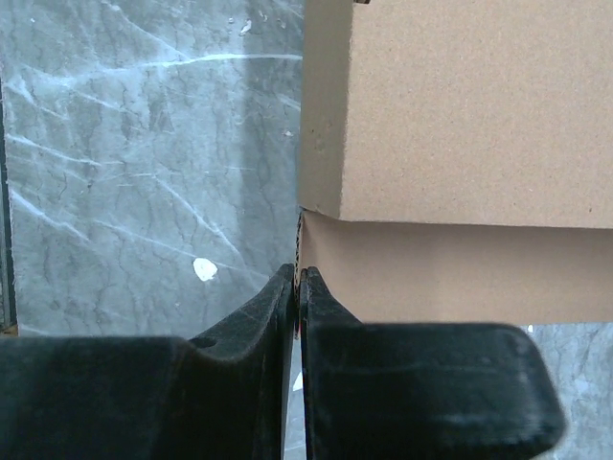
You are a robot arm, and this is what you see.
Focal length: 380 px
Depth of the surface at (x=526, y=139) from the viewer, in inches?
That's 4.6 in.
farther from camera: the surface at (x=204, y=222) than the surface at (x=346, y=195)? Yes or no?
Yes
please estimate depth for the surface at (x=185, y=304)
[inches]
Close to 6.4 in.
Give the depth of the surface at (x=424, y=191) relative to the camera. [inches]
Roughly 4.4 in.
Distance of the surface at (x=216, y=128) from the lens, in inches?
Approximately 6.2 in.
